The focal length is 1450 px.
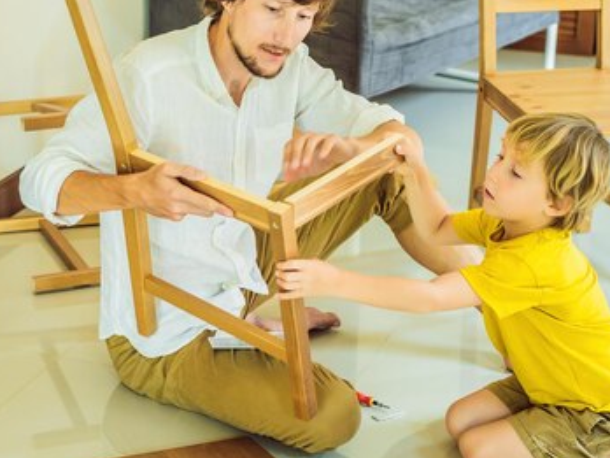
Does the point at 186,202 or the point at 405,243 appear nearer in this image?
the point at 186,202

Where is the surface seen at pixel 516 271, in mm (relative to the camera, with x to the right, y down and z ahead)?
(355, 71, 2470)

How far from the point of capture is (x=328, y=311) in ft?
10.5

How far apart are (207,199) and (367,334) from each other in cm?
94

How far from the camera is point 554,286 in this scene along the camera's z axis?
248cm

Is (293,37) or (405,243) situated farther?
(405,243)

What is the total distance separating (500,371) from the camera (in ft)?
9.88

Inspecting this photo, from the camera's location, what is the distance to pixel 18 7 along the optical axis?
3566 mm

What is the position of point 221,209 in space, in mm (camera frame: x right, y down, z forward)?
(-131, -30, 2273)

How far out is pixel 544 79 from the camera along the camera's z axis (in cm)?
357

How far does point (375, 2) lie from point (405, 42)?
43 cm

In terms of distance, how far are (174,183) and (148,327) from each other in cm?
43

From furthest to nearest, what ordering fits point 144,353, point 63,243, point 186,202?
1. point 63,243
2. point 144,353
3. point 186,202

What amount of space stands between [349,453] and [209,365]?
0.30m

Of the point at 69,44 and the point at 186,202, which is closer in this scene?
the point at 186,202

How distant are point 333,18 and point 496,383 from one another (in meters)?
1.60

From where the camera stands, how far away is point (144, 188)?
2328mm

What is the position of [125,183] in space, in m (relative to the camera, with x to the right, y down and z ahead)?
(-0.29, -0.07, 2.35)

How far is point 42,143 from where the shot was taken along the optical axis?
3835 mm

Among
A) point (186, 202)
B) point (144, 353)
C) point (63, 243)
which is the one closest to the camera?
point (186, 202)

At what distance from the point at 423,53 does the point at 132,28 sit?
86 centimetres

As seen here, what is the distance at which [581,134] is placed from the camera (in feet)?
8.01

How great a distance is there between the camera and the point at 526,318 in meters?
2.57
